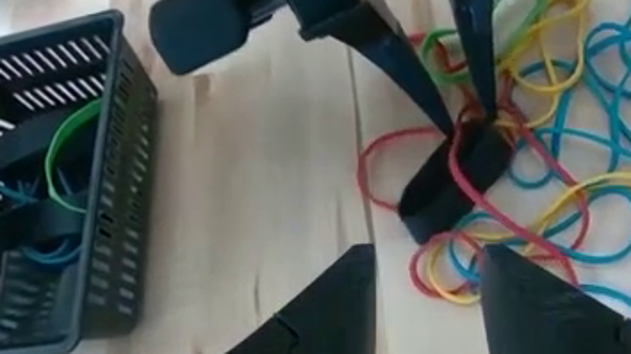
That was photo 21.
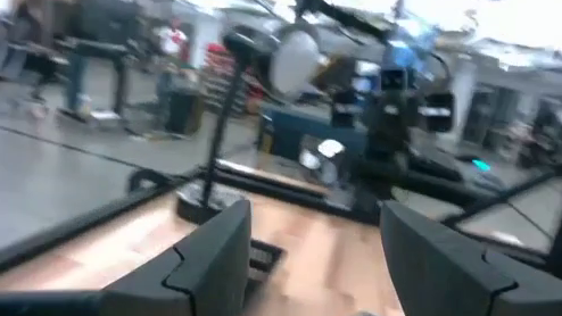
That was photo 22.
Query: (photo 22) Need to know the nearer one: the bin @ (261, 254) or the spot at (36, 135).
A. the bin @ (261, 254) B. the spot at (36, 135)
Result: A
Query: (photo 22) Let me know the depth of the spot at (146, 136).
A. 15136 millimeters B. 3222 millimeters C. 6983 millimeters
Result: B
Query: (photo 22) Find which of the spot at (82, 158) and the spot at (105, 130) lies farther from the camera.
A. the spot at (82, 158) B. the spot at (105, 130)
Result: B
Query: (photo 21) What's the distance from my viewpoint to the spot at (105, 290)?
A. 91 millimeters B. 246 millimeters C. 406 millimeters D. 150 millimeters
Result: B
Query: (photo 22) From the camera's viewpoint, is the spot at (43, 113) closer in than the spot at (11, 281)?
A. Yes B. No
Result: B
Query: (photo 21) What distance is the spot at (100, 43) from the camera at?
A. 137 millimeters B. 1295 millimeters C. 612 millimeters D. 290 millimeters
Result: D
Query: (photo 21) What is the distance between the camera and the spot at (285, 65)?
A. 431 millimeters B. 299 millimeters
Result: B
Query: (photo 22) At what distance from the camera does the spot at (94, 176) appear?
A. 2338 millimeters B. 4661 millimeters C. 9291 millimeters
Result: A
